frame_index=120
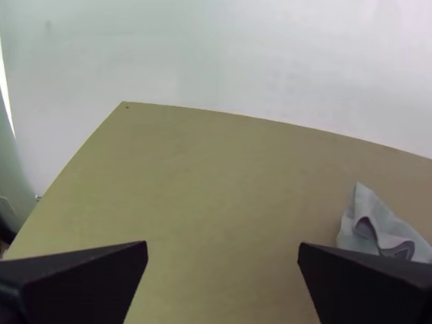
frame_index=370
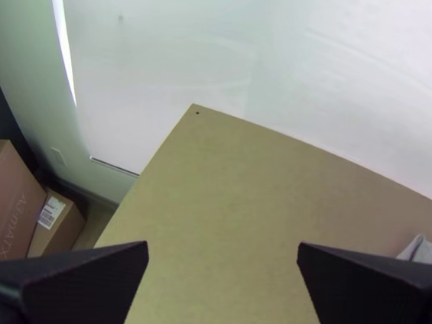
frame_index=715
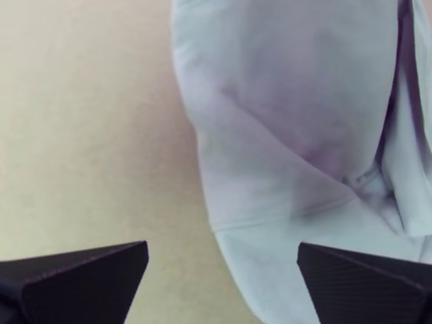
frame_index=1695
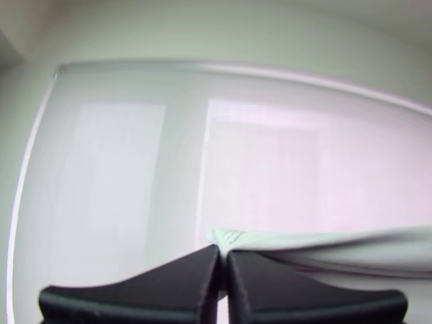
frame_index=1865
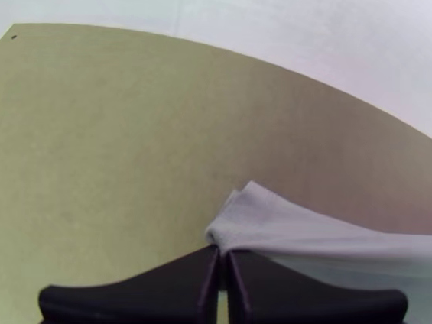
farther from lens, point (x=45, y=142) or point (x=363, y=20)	point (x=363, y=20)
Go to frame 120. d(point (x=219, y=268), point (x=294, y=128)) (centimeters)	34
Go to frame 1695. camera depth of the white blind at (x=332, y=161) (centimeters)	73
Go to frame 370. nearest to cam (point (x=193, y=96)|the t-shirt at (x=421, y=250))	t-shirt at (x=421, y=250)
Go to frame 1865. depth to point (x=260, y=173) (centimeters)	20
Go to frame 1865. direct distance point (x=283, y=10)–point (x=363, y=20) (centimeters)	8
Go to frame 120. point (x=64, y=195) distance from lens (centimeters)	31
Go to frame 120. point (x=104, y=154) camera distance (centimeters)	39
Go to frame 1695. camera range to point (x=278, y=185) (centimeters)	71
